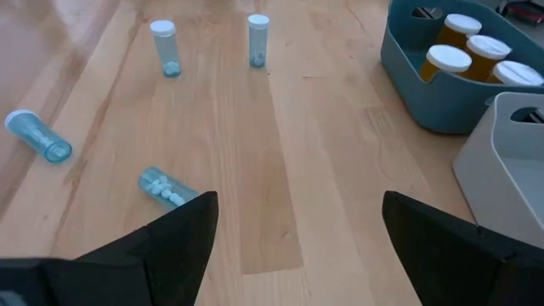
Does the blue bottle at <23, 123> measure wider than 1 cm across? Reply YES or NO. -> YES
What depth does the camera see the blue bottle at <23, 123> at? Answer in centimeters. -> 25.2 cm
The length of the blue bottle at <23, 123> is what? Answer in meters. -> 0.067 m
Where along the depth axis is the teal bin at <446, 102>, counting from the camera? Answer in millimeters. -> 279 mm
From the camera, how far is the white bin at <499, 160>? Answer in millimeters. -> 221 mm
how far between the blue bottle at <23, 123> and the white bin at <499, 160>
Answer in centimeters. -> 41.6 cm
